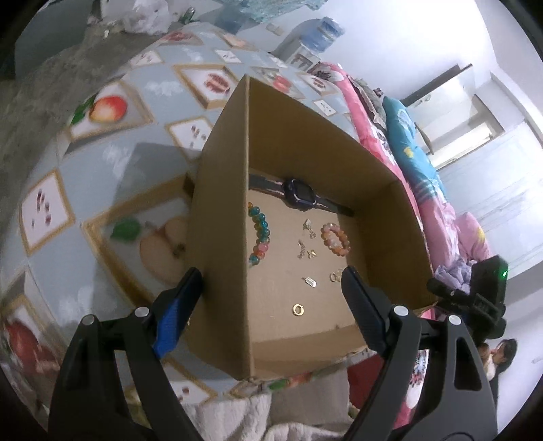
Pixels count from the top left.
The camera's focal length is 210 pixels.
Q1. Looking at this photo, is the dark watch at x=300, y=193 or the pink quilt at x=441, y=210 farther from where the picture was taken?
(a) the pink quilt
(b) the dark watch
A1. (a) the pink quilt

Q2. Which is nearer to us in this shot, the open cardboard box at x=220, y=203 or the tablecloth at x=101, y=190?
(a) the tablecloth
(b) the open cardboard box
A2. (b) the open cardboard box

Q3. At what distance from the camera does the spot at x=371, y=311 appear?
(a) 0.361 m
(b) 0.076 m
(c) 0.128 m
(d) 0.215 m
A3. (b) 0.076 m

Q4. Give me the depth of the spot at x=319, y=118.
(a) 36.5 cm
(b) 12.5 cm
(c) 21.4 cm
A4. (c) 21.4 cm

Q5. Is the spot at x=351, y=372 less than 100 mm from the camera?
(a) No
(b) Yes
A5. (a) No

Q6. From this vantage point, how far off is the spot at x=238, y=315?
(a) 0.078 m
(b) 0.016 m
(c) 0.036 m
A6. (a) 0.078 m

